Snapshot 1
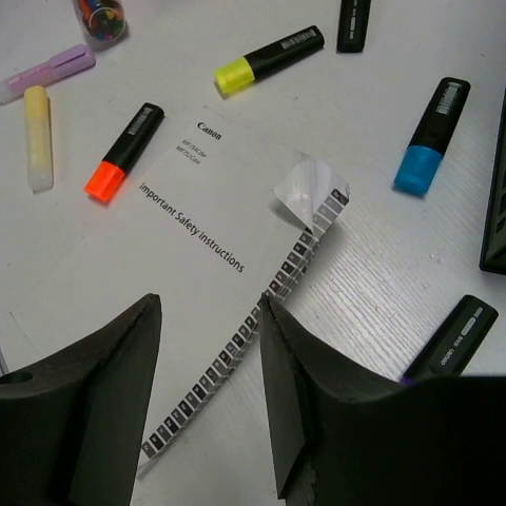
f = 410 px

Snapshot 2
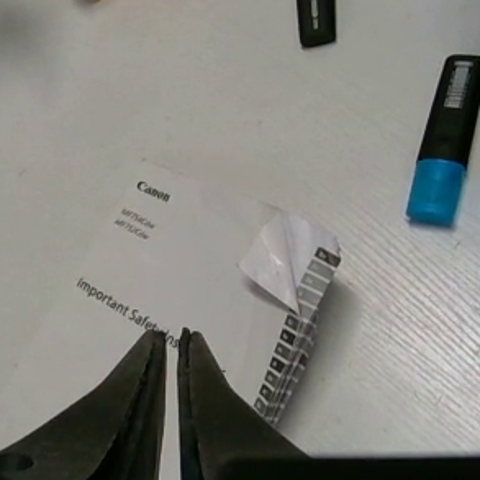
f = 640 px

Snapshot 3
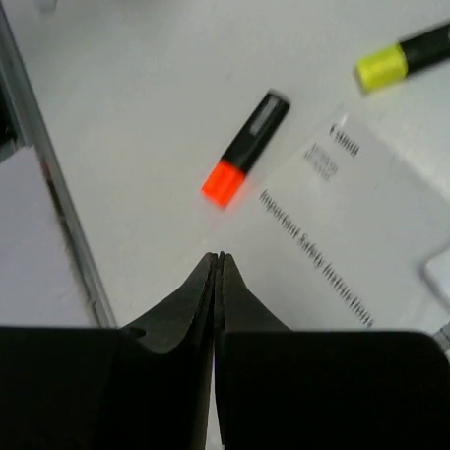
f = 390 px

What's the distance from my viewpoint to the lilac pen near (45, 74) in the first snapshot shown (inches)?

17.3 in

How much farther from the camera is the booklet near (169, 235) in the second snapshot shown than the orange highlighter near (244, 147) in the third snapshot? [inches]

3.4 in

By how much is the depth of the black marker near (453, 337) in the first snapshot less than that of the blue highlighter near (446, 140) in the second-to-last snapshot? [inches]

3.4 in

